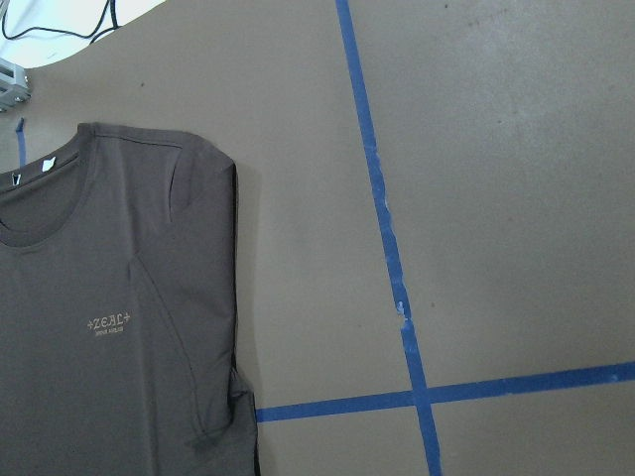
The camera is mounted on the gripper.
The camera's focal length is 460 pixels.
Compare the depth of the pale logo at [120, 328] and the spot at pixel [103, 19]; which is closer to the camera?
The pale logo at [120, 328]

Please determine how far apart the spot at pixel [104, 61] and the spot at pixel [275, 162] are. Report lengths in centimeters.
About 25.1 cm

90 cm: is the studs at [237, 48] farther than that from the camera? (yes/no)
Studs not found

In this image, is the spot at pixel [621, 270] over 20 cm away from the camera? (yes/no)
Yes

